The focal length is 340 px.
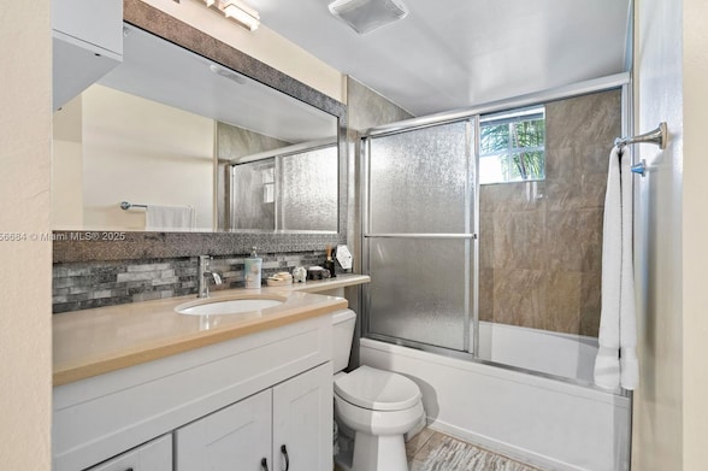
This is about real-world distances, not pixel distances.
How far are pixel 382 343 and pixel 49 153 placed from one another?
2146mm

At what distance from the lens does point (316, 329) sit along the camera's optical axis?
1252 millimetres

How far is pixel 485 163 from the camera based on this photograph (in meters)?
2.90

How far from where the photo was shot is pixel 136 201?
53.8 inches

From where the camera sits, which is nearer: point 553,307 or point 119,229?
point 119,229

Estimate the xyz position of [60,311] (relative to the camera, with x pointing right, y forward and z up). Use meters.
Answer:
(-0.99, 1.16, -0.26)

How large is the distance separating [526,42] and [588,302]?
71.9 inches

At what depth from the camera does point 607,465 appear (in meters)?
1.58

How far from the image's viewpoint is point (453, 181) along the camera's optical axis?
6.98ft

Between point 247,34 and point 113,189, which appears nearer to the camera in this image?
point 113,189

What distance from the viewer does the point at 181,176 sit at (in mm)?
1512

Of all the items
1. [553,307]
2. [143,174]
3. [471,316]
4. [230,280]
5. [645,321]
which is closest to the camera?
[645,321]

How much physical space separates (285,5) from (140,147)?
1.03 metres

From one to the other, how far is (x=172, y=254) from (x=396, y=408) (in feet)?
3.99

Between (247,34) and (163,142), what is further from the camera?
(247,34)

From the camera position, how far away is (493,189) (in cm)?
286

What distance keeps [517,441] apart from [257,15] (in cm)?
260

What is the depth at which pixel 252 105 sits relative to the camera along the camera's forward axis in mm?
1823

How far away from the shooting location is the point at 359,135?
2.53 meters

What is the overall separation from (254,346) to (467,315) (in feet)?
4.80

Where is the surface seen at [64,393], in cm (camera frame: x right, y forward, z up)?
(-59, 70, -32)

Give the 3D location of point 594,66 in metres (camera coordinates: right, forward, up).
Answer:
(1.63, 2.30, 1.14)

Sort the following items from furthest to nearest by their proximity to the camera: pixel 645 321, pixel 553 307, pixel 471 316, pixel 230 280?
pixel 553 307 → pixel 471 316 → pixel 230 280 → pixel 645 321
